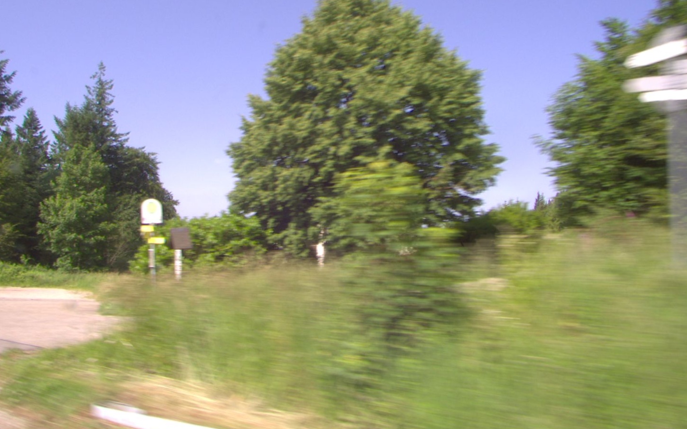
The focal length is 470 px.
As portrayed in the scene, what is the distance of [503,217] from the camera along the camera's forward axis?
25.9 metres

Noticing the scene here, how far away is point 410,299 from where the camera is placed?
4.68 meters

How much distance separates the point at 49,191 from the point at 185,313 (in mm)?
58698

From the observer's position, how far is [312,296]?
5375mm

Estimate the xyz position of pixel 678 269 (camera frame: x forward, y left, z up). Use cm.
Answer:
(471, -316, -51)

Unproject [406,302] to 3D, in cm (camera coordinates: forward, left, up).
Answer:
(466, -62, -84)

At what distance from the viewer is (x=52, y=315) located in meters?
10.9

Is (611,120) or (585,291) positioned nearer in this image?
(585,291)

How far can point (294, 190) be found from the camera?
16572mm

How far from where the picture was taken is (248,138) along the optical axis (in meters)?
18.8

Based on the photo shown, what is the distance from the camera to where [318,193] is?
1678 cm

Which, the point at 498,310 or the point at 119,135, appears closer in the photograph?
the point at 498,310

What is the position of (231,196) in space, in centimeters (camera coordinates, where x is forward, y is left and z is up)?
(1854, 456, 69)

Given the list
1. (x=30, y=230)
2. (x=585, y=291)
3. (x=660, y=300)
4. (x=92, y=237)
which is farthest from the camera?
(x=30, y=230)

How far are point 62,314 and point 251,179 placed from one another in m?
8.33

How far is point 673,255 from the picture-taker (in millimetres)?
4918

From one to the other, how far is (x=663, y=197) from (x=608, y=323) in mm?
9148

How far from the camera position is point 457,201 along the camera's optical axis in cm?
1820

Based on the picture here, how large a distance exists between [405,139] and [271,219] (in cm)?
551

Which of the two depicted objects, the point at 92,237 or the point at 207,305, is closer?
the point at 207,305

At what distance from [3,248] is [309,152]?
143 ft

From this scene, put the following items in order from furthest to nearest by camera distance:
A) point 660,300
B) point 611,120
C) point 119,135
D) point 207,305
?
point 119,135 → point 611,120 → point 207,305 → point 660,300

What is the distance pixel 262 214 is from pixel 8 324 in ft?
32.1
